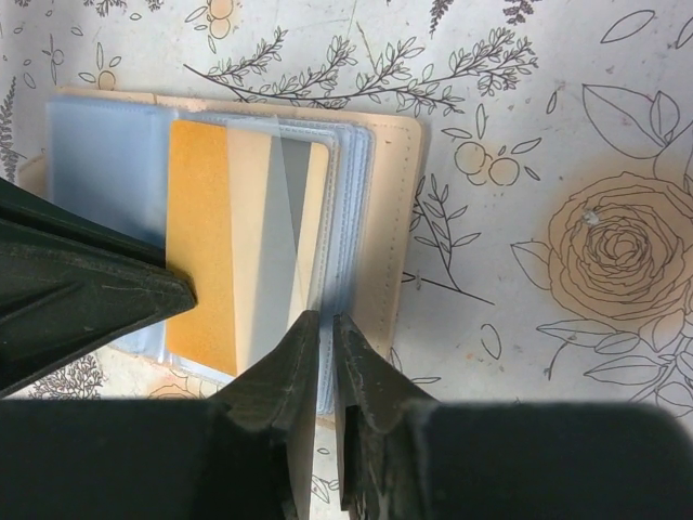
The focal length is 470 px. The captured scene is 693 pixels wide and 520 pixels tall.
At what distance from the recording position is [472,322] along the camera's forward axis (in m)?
0.143

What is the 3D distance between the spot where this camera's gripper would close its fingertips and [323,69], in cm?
8.3

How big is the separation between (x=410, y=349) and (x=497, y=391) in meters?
0.028

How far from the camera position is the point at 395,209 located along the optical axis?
0.145 meters

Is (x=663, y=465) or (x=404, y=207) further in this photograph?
(x=404, y=207)

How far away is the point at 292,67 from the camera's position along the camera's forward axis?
15.8 cm

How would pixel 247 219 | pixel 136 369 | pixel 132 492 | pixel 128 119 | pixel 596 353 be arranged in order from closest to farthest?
1. pixel 132 492
2. pixel 596 353
3. pixel 247 219
4. pixel 128 119
5. pixel 136 369

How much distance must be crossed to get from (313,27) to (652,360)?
142 mm

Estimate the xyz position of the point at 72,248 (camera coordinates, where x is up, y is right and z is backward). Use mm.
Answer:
(4, -87, -144)

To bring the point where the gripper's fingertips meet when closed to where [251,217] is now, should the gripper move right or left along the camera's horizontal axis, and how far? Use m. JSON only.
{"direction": "left", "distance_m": 0.024}

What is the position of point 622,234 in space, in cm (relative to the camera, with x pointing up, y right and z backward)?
(0.7, 7.4, -12.8)

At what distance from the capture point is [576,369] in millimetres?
134

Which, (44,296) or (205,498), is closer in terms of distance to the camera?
(205,498)

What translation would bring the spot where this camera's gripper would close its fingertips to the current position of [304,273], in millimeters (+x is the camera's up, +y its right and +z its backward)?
(16, -7, -2)

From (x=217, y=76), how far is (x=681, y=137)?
0.145 metres

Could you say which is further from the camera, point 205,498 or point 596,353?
point 596,353

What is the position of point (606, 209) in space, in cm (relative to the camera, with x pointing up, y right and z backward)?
(1.4, 7.0, -12.8)

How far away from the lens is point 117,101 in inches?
7.09

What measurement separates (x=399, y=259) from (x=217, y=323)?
68 millimetres

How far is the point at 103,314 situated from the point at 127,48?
108mm

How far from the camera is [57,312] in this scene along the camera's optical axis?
14.9 centimetres

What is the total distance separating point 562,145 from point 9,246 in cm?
16.1

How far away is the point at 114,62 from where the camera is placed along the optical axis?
187 millimetres

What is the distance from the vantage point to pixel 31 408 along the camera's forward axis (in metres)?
0.032

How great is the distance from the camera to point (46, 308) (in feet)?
0.483

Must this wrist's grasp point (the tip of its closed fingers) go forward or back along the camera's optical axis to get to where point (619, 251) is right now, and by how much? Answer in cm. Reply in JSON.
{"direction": "back", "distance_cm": 2.1}

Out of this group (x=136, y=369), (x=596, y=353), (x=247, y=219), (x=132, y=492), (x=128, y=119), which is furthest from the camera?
(x=136, y=369)
